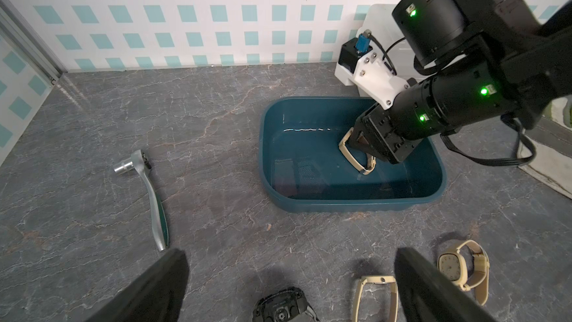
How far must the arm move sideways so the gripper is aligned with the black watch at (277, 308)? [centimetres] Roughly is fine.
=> 1 left
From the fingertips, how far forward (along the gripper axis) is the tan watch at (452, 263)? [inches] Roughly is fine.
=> 5
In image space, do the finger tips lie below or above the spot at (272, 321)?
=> above
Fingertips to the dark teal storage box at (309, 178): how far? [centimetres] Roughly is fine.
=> 25
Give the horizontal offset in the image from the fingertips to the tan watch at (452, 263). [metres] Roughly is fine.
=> 0.20 right
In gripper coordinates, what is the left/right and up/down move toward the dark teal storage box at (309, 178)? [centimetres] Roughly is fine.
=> 3 right / 12 down
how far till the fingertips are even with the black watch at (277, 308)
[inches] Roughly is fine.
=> 2
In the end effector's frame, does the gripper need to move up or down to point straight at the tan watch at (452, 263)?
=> down
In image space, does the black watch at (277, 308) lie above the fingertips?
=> no
